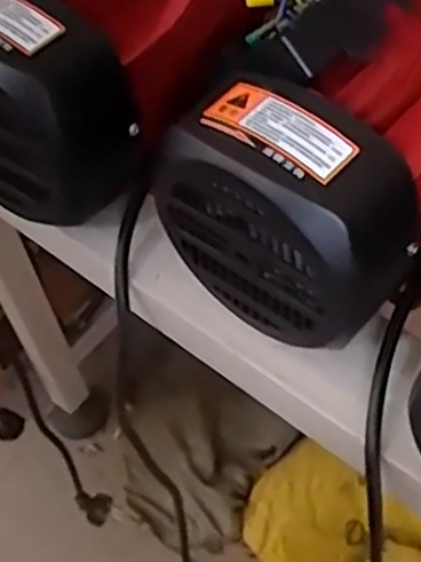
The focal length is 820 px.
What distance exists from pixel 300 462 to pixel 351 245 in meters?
0.79

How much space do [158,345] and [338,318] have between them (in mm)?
832

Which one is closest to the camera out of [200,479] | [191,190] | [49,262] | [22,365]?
[191,190]

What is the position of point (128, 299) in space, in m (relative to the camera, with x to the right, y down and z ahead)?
(-0.044, 0.009, 0.454)

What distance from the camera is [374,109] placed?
0.35 metres

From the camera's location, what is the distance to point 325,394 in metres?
0.54

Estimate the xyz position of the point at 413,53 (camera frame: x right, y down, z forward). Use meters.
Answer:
(0.093, -0.105, 0.366)

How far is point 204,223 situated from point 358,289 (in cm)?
7.5

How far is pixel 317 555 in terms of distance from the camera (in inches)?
37.81

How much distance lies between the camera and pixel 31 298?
0.99 metres

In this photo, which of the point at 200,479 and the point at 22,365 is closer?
the point at 200,479

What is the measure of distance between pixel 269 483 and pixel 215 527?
0.09 m

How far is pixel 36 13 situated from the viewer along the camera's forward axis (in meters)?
0.38

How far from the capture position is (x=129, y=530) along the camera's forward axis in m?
1.11

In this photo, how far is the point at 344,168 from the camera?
324 millimetres

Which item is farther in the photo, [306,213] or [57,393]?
[57,393]

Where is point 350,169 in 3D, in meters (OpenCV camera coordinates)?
(0.056, -0.044, 0.324)

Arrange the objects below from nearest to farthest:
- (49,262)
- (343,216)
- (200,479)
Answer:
(343,216) < (49,262) < (200,479)

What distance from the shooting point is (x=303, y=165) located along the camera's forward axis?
321mm

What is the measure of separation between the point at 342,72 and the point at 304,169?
0.194 ft

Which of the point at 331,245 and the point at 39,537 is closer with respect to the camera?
the point at 331,245

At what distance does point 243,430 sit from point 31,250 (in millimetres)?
372

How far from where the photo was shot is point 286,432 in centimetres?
111.0
